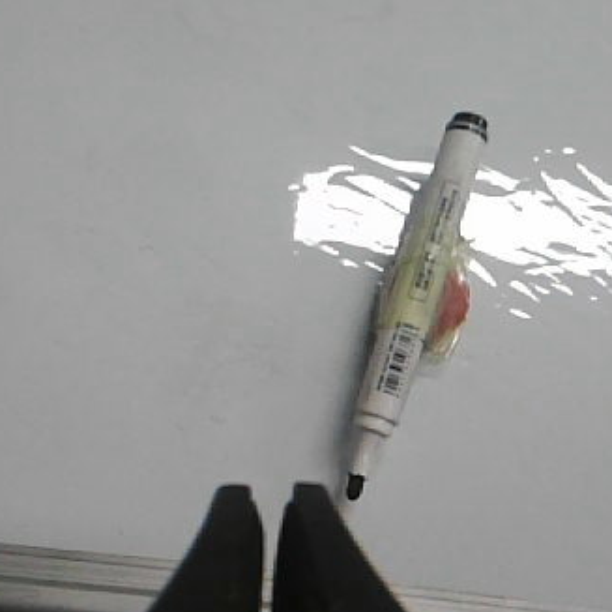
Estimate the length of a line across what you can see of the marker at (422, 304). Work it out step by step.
Actual size ≈ 13.4 cm
Edge pixels: (354, 498), (486, 122)
Apparent size = √((486 - 354)² + (498 - 122)²) = 398 px
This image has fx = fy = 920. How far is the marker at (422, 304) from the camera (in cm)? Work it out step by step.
Distance = focal length × actual size / apparent size = 920 × 13.4 / 398 = 31.0 cm
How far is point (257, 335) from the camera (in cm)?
31.0
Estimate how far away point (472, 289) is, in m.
0.32
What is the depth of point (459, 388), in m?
0.31
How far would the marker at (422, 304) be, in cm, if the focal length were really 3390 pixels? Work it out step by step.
Distance = focal length × actual size / apparent size = 3390 × 13.4 / 398 = 114.1 cm
